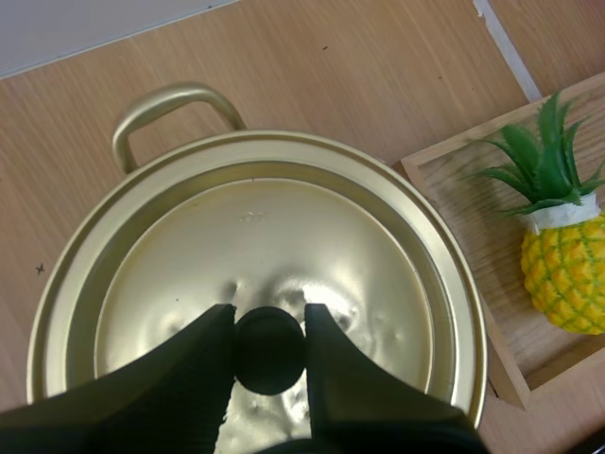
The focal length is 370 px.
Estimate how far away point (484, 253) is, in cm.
23.3
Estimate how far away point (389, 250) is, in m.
0.162
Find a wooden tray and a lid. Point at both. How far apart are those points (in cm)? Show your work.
Wooden tray: at (536, 357), depth ≈ 22.7 cm
Lid: at (249, 219), depth ≈ 15.6 cm
Difference in the image plane ≈ 18.7 cm
Depth difference = 22.7 - 15.6 = 7.1 cm
Straight-line distance = sqrt(difference in the image plane^2 + depth difference^2) = sqrt(18.7^2 + 7.1^2) = 20.0 cm
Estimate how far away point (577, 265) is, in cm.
18.6
